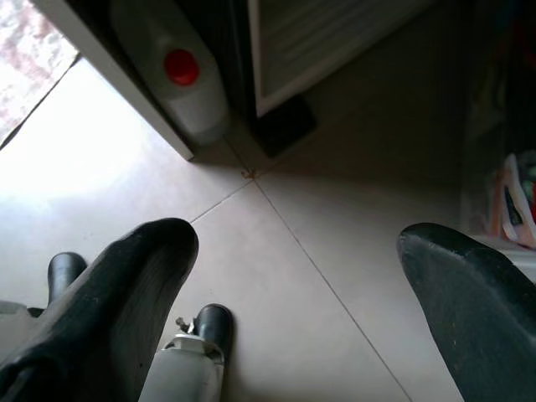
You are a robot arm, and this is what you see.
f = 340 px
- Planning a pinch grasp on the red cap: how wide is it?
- Maybe 3.7cm.
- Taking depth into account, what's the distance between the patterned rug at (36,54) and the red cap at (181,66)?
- roughly 44.4cm
